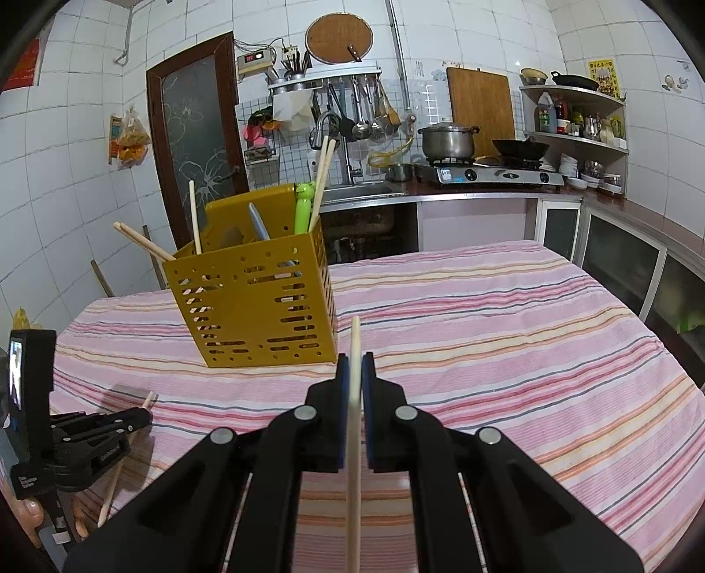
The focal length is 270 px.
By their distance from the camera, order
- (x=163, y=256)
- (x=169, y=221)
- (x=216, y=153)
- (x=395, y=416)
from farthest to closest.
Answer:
1. (x=169, y=221)
2. (x=216, y=153)
3. (x=163, y=256)
4. (x=395, y=416)

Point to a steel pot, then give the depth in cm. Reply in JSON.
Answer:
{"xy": [450, 141], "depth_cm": 98.2}

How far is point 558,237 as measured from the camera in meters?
1.036

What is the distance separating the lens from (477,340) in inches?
9.69

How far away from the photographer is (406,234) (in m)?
1.099

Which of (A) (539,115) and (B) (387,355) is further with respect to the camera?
(A) (539,115)

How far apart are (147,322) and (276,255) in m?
0.330

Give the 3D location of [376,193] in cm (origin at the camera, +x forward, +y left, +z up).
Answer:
(104.5, -9.2, 38.6)

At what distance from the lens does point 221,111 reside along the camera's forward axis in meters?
1.176

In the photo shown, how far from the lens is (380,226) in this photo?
3.546ft

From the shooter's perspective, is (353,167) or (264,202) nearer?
(264,202)

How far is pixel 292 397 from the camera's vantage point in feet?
0.714

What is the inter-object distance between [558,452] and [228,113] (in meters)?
1.767

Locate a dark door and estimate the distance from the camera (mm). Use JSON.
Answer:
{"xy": [198, 146], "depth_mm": 1272}

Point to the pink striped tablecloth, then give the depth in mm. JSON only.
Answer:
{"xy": [507, 353], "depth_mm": 222}

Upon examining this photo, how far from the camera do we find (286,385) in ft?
0.756

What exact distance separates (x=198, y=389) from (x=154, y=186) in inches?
69.83

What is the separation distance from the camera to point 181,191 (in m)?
1.395

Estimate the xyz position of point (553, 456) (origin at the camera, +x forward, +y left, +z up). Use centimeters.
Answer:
(12.2, -13.8, -11.5)

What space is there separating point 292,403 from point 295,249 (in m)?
0.128
